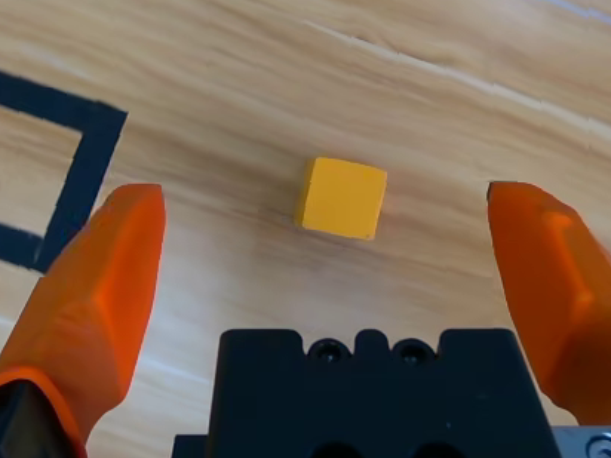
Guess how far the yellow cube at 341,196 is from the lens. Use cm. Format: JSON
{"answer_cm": 30.5}
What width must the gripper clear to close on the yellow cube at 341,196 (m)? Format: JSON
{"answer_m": 0.042}
